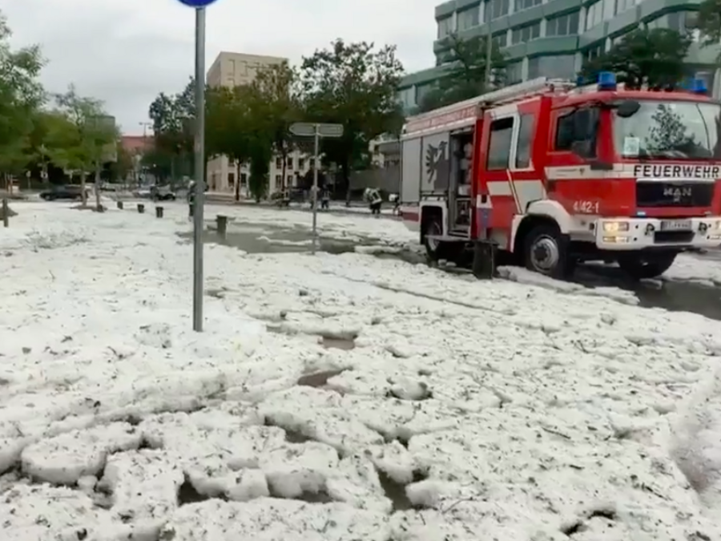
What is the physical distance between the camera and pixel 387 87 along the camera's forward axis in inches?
1781

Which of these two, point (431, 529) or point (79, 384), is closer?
point (431, 529)

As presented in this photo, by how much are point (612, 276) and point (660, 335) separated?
539 centimetres

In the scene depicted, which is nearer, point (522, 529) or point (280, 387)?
point (522, 529)

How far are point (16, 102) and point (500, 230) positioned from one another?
56.3 ft

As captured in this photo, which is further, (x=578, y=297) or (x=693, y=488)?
(x=578, y=297)

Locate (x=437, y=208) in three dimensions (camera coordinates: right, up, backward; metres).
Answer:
(1.59, 1.28, -13.85)

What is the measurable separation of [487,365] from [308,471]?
2432 mm

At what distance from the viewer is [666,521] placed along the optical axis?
9.82ft

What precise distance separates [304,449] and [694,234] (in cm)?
808

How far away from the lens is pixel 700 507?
320 centimetres

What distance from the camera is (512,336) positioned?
6443 millimetres

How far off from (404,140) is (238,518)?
13417 millimetres

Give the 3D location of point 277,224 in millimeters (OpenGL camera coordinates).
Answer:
(-3020, 1663, -24248)

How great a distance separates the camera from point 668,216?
9.46 meters

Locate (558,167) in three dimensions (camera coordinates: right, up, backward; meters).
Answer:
(2.95, 1.54, -9.96)

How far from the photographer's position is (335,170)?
57.9 metres

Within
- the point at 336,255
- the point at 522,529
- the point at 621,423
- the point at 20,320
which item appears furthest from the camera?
the point at 336,255

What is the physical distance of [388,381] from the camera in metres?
4.86

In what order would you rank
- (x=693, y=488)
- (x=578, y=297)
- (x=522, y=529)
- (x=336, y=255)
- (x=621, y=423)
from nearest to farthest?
(x=522, y=529)
(x=693, y=488)
(x=621, y=423)
(x=578, y=297)
(x=336, y=255)

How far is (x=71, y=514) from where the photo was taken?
2.88 m

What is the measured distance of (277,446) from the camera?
3.65 metres

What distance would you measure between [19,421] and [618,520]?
10.5 ft
